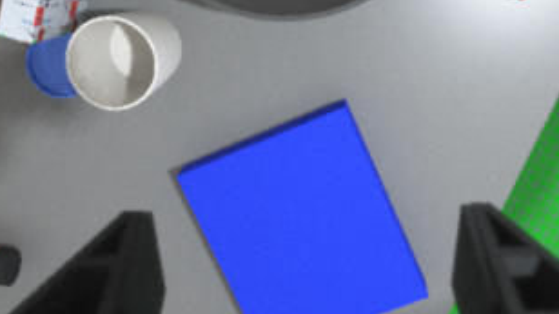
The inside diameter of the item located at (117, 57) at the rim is 60 millimetres.
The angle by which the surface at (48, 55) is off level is 0 deg.
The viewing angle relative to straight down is 18 deg.
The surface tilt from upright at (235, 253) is 90 deg.
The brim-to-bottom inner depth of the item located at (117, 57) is 74 millimetres.
